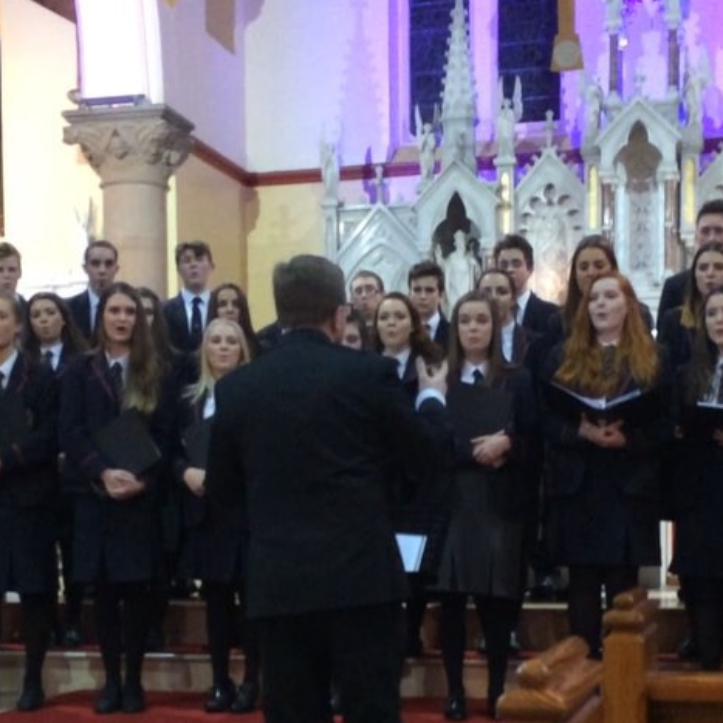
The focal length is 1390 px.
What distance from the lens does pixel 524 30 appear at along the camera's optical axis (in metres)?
12.6

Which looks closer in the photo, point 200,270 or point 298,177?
point 200,270

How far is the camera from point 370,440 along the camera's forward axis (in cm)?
293

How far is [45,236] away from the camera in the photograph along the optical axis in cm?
1205

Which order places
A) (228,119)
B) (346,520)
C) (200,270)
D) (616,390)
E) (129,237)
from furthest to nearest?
(228,119), (129,237), (200,270), (616,390), (346,520)

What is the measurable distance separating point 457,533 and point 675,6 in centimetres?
810

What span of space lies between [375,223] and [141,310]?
7045 millimetres

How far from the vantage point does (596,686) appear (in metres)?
2.48

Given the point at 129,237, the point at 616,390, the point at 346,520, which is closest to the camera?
the point at 346,520

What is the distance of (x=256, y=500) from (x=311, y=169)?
10.2 meters

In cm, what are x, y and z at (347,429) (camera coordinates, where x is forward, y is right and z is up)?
(288, -3, -14)

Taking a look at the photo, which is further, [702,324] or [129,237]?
[129,237]

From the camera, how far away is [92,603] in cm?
551

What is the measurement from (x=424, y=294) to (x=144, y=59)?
616 centimetres

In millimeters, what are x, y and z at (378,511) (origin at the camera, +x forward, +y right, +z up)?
(2936, 36, -316)

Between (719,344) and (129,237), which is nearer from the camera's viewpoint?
(719,344)

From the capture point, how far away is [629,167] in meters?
11.2

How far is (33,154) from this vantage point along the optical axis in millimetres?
12180

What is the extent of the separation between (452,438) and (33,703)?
67.5 inches

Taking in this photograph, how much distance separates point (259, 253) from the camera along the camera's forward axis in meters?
13.1

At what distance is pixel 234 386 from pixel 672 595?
3588 mm

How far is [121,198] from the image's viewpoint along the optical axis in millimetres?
10521

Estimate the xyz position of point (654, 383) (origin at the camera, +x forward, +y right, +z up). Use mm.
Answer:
(4226, 880, -65)
